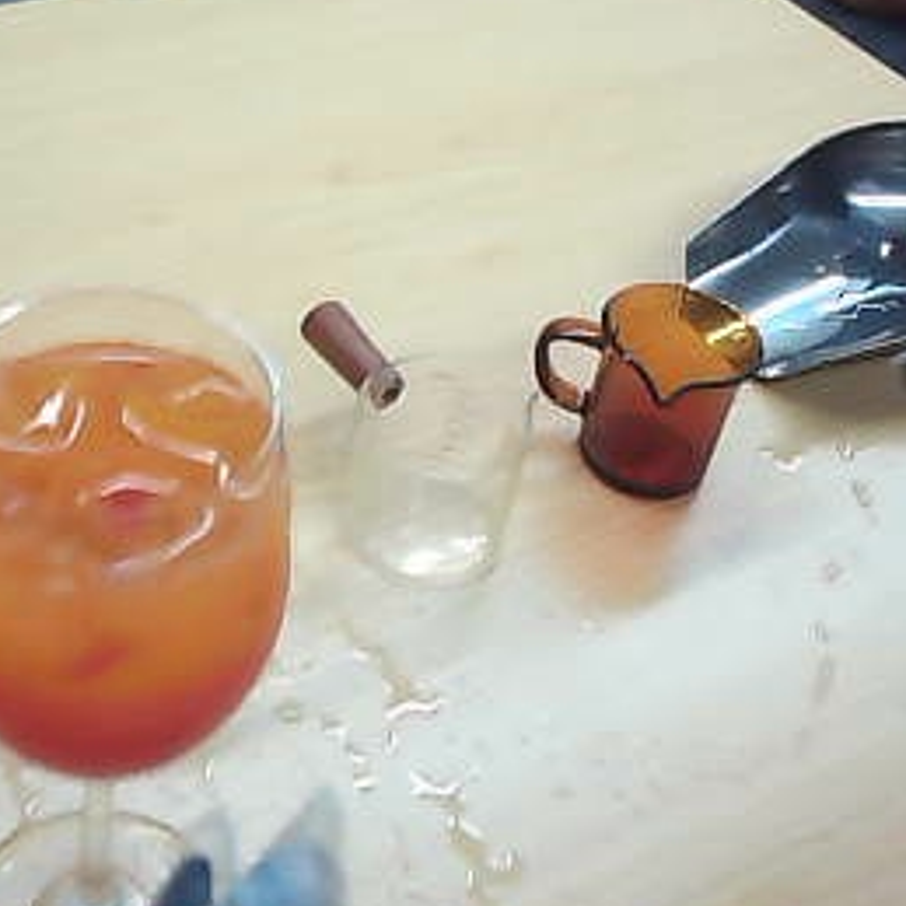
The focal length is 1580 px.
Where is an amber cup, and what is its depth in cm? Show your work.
Pixel: (676, 351)
Opposite edges: (592, 463), (681, 285)
Apparent span = sqrt((681 - 592)^2 + (463 - 285)^2) = 199 px
Real span: about 7.4 cm
Depth = focal length * real span / apparent span = 1580 * 7.4 / 199 = 58.8 cm
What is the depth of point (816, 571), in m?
0.571
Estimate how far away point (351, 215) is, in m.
0.701
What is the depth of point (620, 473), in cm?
58.5
